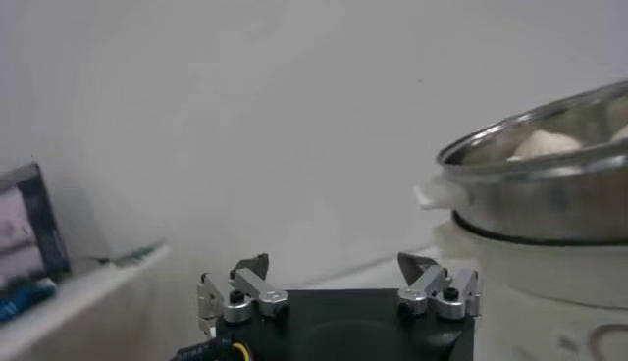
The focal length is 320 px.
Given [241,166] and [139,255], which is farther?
[241,166]

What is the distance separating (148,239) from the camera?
0.743m

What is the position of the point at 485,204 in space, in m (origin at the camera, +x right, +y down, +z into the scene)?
(0.156, 0.019, 0.297)

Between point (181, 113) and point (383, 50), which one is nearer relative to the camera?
point (383, 50)

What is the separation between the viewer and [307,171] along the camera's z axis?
26.54 inches

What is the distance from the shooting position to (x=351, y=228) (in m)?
0.683

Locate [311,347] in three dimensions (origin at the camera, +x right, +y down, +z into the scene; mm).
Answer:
(-2, 67, 131)

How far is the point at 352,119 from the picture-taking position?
64.5 cm

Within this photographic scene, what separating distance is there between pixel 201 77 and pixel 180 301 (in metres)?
0.514

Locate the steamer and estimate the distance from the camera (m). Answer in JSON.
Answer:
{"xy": [549, 176], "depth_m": 0.235}

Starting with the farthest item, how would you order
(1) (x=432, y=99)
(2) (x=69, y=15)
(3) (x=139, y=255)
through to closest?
(2) (x=69, y=15) > (1) (x=432, y=99) > (3) (x=139, y=255)

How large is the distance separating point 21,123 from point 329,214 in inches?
28.83

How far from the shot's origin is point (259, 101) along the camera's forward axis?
2.166 feet

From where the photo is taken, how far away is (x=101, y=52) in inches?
26.73

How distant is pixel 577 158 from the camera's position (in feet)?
0.720

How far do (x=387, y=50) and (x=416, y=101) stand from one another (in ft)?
0.369

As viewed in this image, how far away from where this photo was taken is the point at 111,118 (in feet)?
2.307

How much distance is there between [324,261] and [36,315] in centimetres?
48.8
